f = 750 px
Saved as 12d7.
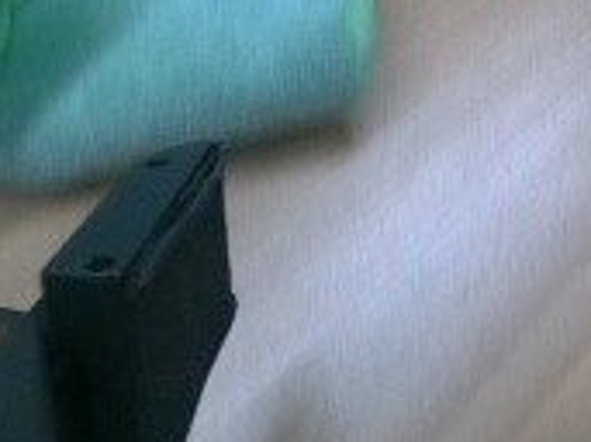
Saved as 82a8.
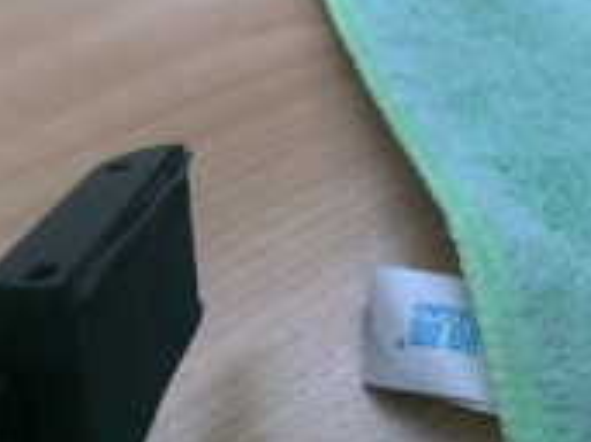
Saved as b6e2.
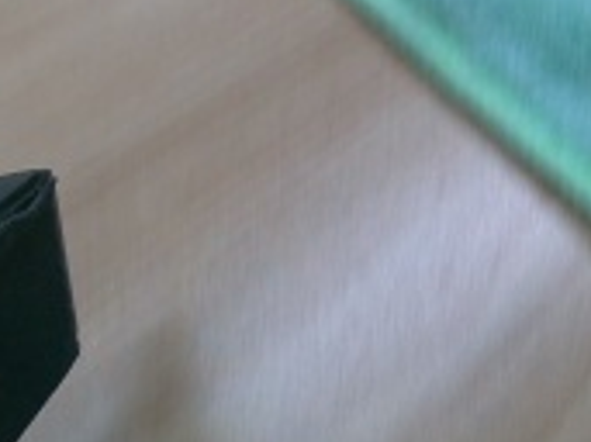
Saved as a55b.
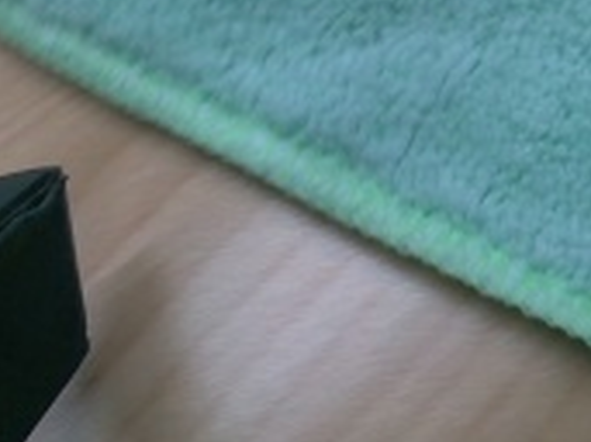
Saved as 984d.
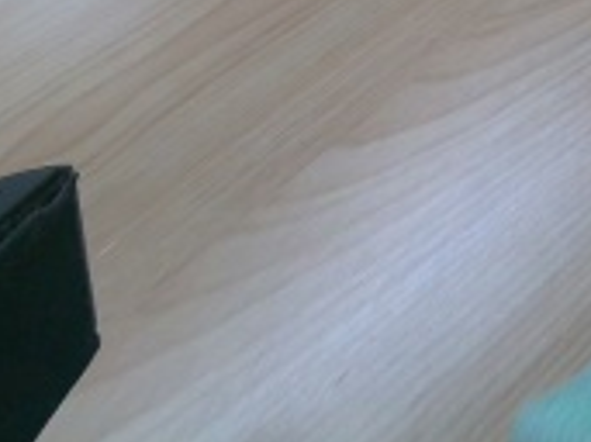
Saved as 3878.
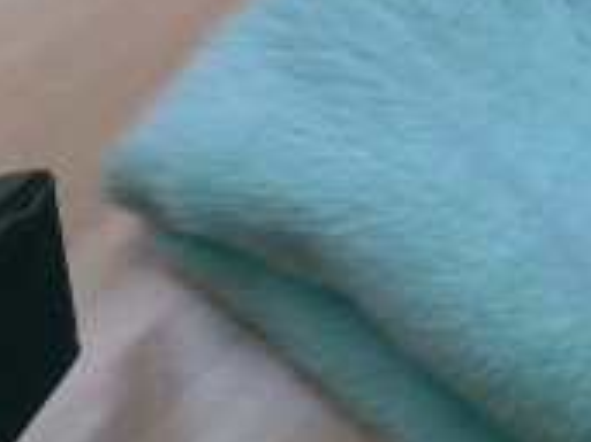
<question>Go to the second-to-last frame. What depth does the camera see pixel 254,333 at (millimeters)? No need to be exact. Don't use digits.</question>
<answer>One hundred seventy-four millimetres.</answer>
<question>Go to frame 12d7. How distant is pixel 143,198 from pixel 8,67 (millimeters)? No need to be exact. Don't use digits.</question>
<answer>Eighty-two millimetres.</answer>
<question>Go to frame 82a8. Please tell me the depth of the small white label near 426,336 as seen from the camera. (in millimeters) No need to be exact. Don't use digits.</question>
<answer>One hundred thirty millimetres.</answer>
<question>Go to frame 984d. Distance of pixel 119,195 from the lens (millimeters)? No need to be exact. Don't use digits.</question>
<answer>One hundred ninety-three millimetres.</answer>
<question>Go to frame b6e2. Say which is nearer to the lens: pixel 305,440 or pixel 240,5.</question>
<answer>Pixel 305,440.</answer>
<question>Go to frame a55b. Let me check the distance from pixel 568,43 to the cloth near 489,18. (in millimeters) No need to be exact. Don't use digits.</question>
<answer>Eleven millimetres.</answer>
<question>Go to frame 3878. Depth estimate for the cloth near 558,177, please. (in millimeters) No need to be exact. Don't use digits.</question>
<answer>Ninety-five millimetres.</answer>
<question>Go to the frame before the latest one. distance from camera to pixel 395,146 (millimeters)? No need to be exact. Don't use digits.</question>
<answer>One hundred ninety-four millimetres.</answer>
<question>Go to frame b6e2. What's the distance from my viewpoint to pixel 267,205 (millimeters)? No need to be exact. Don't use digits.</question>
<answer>One hundred twenty-six millimetres.</answer>
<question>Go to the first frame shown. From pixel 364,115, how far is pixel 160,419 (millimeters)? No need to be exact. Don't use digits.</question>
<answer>One hundred two millimetres.</answer>
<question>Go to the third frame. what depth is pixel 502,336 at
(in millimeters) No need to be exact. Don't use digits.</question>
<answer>One hundred twelve millimetres.</answer>
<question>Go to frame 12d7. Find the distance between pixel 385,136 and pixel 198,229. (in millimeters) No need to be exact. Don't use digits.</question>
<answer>Eighty-one millimetres.</answer>
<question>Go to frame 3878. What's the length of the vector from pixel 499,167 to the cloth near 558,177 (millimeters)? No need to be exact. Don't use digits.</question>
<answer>Eight millimetres.</answer>
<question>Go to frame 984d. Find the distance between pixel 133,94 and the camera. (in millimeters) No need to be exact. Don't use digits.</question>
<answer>Two hundred seven millimetres.</answer>
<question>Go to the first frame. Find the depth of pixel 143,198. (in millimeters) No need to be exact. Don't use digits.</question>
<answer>Ninety-four millimetres.</answer>
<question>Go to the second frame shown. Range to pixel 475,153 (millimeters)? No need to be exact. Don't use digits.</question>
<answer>One hundred fifty-one millimetres.</answer>
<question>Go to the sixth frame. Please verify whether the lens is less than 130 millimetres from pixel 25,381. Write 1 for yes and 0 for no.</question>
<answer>1</answer>
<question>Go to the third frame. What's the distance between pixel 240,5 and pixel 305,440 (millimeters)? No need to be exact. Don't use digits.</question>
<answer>Eighty-one millimetres.</answer>
